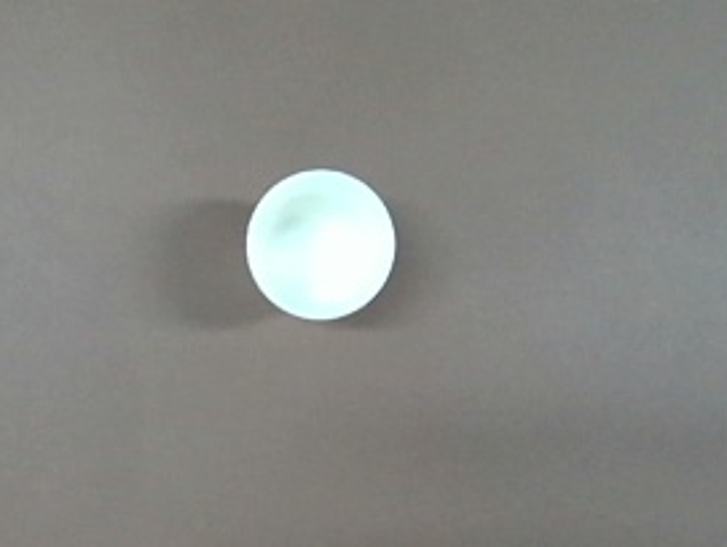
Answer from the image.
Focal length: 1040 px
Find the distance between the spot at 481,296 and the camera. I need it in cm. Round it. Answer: About 65 centimetres
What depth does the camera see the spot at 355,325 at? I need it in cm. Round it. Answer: About 64 centimetres
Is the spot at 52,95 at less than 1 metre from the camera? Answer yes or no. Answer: Yes
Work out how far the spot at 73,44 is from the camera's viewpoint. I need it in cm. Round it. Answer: About 62 centimetres
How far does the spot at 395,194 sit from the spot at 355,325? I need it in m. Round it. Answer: About 0.08 metres
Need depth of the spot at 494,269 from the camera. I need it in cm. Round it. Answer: About 65 centimetres
